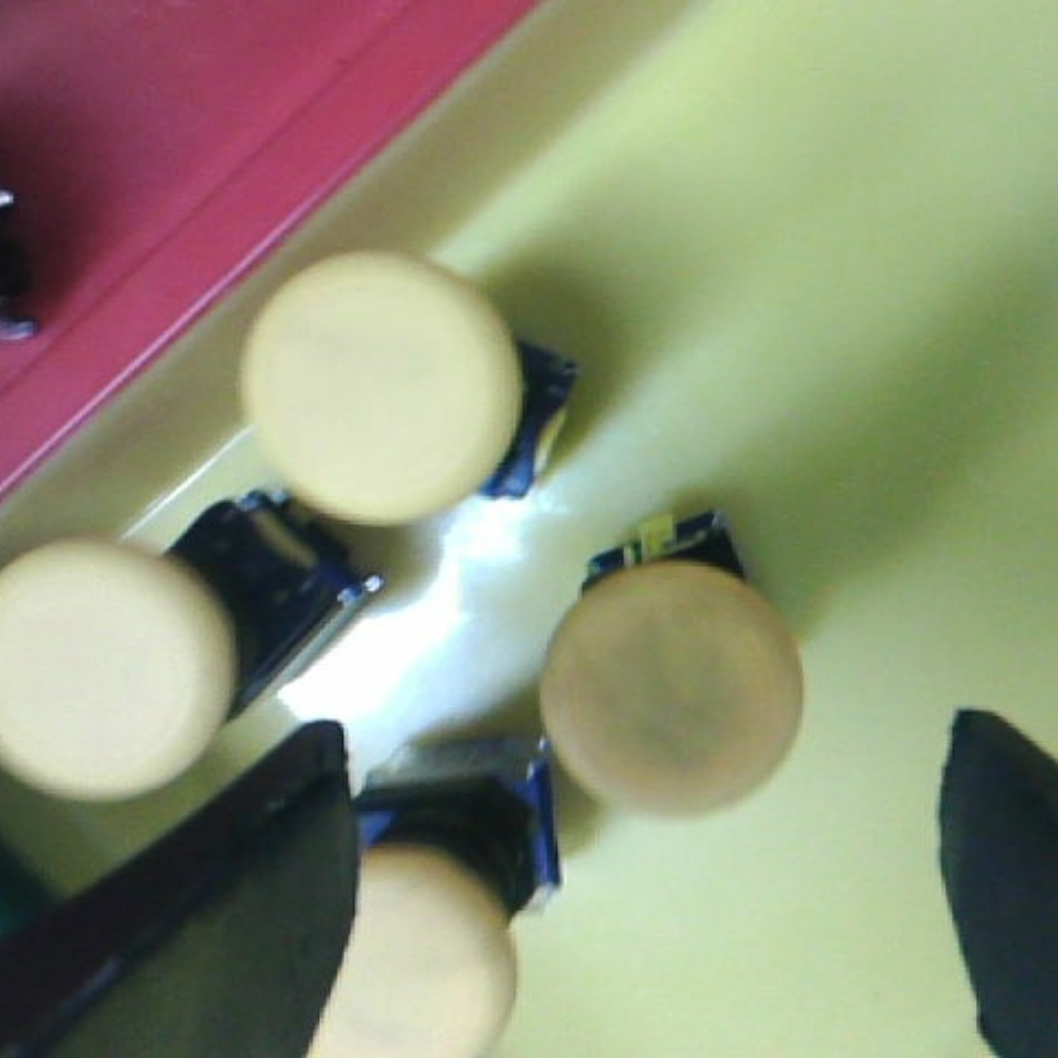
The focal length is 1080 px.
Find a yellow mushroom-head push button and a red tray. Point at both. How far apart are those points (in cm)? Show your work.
Yellow mushroom-head push button: at (382, 373), depth ≈ 15.4 cm
Red tray: at (162, 133), depth ≈ 22.6 cm
Gap across the image ≈ 8.5 cm
Depth gap = 22.6 − 15.4 = 7.2 cm
Total distance = √(gap across the image² + depth gap²) = √(8.5² + 7.2²) = 11.1 cm
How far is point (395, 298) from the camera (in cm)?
15.3
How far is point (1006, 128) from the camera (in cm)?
21.9
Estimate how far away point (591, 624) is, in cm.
15.2
